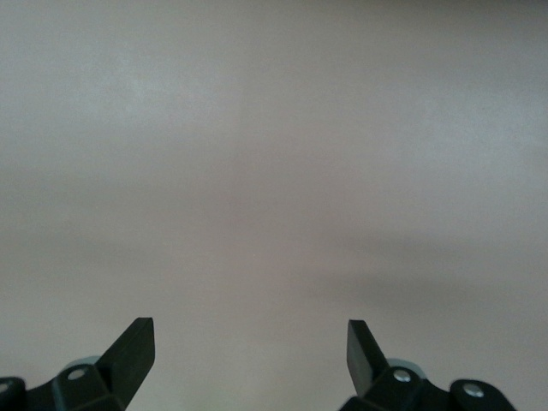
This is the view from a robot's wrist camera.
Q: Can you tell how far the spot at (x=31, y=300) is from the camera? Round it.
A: Around 58 cm.
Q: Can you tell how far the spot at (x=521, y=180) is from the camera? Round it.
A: Around 53 cm.
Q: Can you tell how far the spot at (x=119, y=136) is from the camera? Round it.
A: Around 53 cm.
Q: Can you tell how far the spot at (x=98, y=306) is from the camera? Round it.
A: Around 59 cm.
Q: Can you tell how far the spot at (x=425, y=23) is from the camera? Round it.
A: Around 50 cm.
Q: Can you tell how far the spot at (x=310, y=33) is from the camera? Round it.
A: Around 50 cm.
